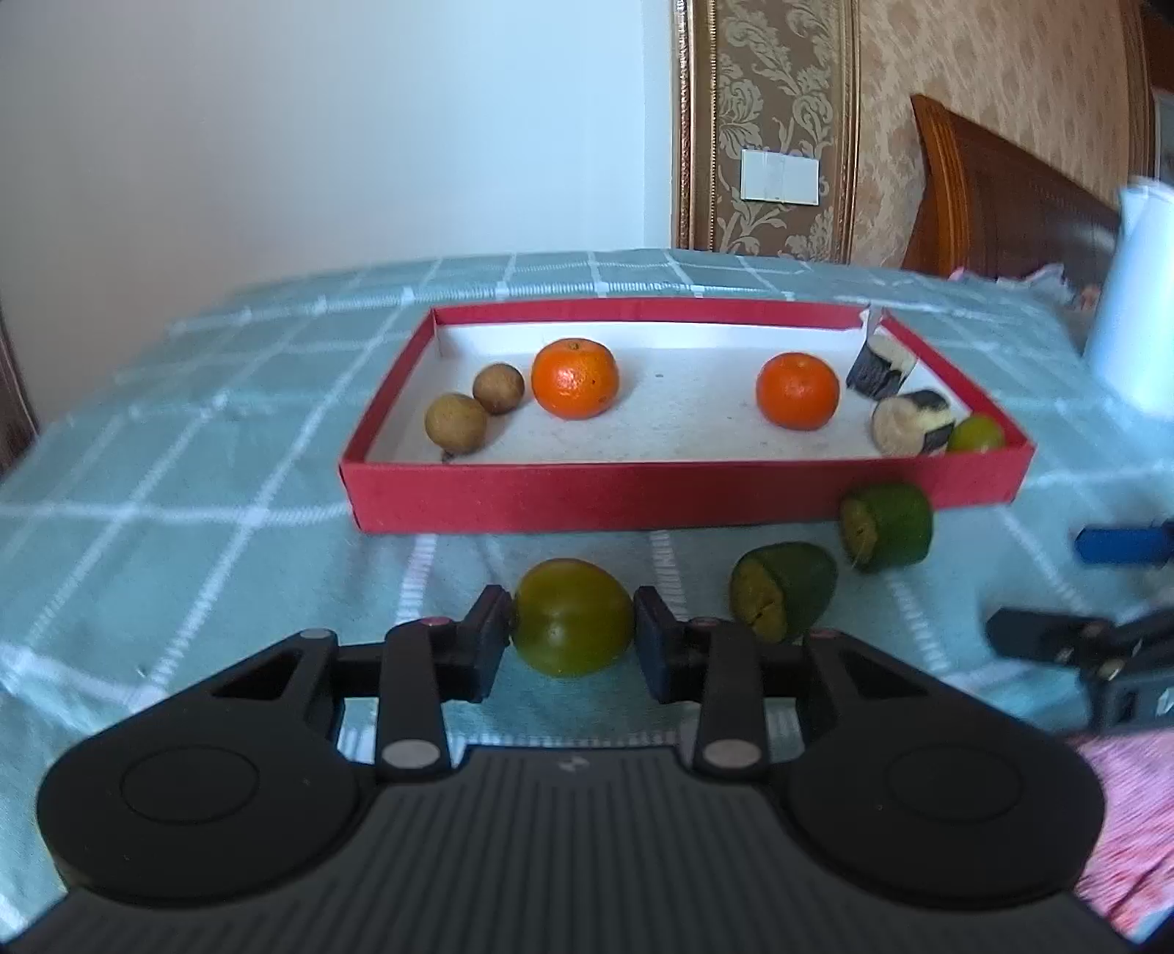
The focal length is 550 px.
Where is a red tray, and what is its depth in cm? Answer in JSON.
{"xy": [661, 492], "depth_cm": 19.7}
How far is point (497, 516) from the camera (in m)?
0.204
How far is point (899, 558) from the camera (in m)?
0.176
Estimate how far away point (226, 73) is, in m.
0.543
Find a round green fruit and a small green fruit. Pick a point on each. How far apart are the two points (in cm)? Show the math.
Round green fruit: at (573, 624), depth ≈ 14.0 cm
Small green fruit: at (974, 435), depth ≈ 21.6 cm
Difference across the image ≈ 20.5 cm
Depth difference = 21.6 − 14.0 = 7.6 cm
Distance = √(difference across the image² + depth difference²) = √(20.5² + 7.6²) = 21.9 cm
